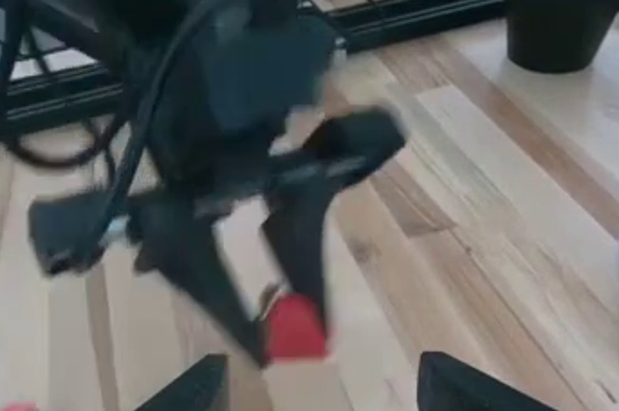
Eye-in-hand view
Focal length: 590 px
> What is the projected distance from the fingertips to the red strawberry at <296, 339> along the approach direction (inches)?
Approximately 5.2 in.
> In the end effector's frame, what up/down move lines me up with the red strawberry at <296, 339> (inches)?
Down by 2.4 in.
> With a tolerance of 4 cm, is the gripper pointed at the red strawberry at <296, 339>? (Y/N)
N.
